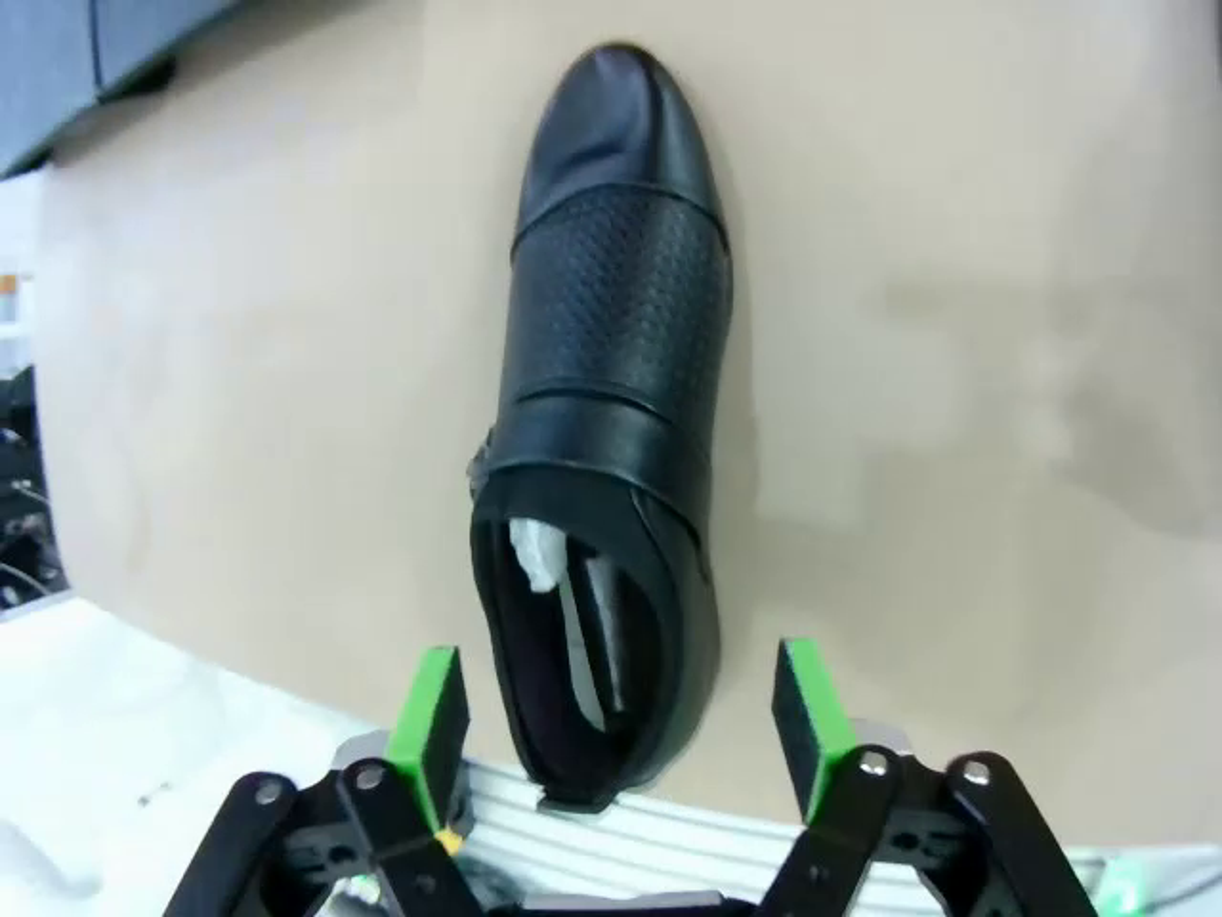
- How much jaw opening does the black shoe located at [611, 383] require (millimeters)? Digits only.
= 69
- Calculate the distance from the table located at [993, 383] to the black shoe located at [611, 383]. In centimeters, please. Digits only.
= 14.0
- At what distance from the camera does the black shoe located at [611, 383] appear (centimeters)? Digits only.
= 20.3
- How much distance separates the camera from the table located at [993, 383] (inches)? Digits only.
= 8.8
